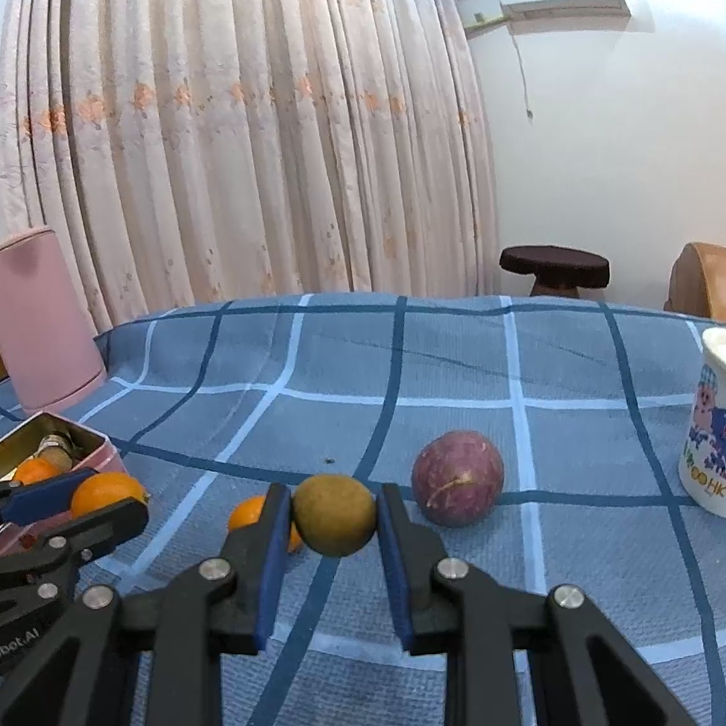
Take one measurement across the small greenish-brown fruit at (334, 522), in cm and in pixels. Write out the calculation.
Real size ≈ 2.5 cm
Opposite edges: (334, 474), (334, 556)
Size in pixels = 556 - 474 = 82 px
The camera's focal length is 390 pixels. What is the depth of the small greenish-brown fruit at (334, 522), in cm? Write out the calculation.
Distance = focal length * real size / size in pixels = 390 * 2.5 / 82 = 11.9 cm
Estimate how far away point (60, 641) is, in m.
0.050
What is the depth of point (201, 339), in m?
0.430
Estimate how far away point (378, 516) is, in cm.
11.0
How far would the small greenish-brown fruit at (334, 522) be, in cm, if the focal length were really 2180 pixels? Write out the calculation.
Distance = focal length * real size / size in pixels = 2180 * 2.5 / 82 = 66.5 cm
